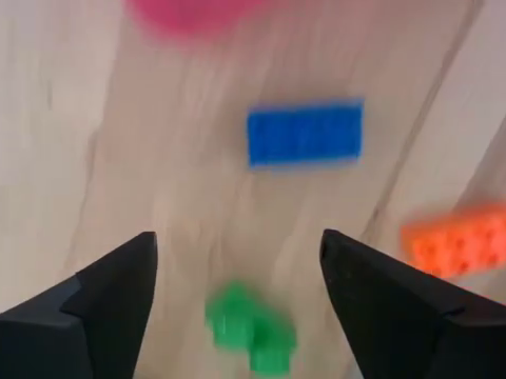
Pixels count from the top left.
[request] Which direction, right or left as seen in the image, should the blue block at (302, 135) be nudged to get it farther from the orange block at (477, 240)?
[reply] left
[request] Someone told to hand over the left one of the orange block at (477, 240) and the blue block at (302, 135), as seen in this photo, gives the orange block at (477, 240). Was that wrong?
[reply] yes
